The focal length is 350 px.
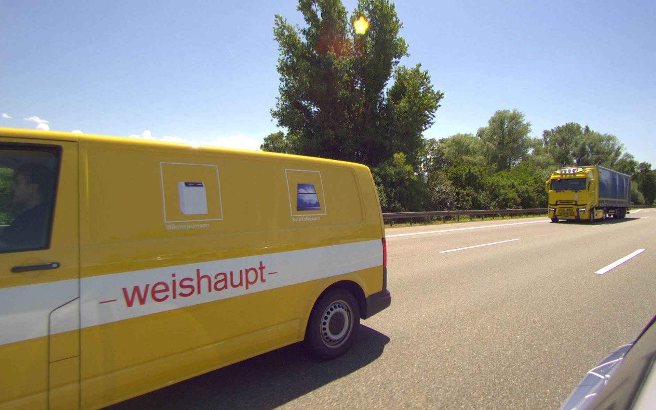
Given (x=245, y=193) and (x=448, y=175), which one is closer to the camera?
(x=245, y=193)

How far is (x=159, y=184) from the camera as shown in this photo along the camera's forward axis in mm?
2633

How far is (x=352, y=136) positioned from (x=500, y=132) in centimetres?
3763

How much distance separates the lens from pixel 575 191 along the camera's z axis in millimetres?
24979

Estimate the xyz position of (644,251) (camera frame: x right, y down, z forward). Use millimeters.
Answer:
(9159, 1298, 10228)

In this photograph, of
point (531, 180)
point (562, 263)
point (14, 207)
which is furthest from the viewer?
point (531, 180)

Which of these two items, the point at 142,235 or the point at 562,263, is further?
the point at 562,263

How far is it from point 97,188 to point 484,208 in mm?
29337

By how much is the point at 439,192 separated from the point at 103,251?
95.0 ft

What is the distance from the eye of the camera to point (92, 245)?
6.69ft

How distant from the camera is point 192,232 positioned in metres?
2.37

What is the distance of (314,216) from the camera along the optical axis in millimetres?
3201

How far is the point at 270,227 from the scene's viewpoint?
2.85m

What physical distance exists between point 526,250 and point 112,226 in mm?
10948

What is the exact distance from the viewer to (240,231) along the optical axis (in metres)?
2.64

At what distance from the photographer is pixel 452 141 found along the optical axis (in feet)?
194

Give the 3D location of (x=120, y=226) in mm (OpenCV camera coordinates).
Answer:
(-1389, 140, 2298)

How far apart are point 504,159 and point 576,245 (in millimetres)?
50035

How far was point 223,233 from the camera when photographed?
2549mm

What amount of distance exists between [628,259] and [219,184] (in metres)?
10.6

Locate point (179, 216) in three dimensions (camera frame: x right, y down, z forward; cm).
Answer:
(-109, 8, 251)

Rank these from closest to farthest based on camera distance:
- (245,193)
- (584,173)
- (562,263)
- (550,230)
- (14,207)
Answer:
(245,193), (14,207), (562,263), (550,230), (584,173)

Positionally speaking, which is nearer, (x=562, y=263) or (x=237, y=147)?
(x=237, y=147)
